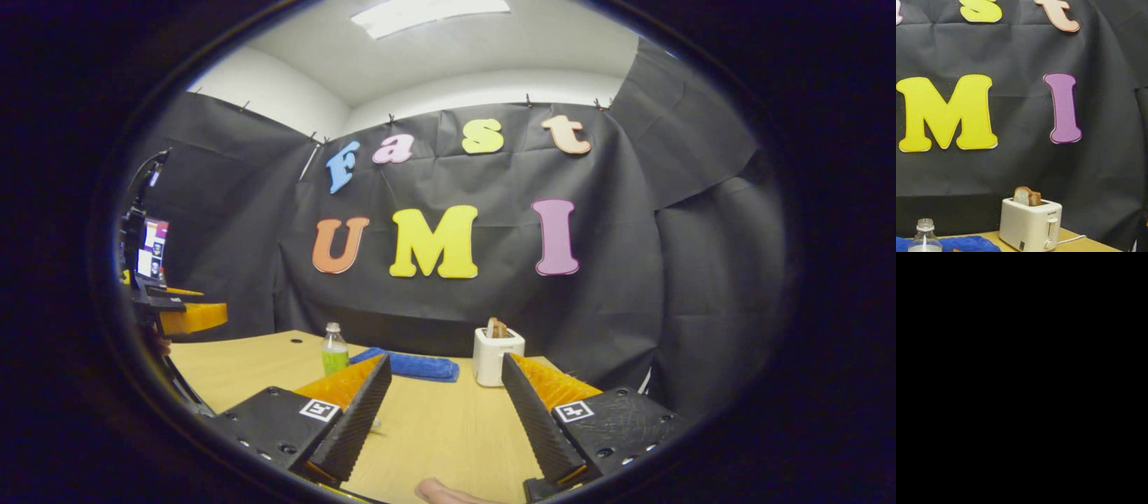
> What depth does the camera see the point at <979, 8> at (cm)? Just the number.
92.6
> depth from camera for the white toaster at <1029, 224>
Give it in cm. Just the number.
57.4
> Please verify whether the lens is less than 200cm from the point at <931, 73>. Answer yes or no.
yes
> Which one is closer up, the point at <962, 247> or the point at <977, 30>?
point at <962, 247>
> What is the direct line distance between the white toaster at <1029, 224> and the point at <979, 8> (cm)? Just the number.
92.7
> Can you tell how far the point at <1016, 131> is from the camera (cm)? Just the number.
83.2
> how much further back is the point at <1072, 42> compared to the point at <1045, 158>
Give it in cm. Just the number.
16.7
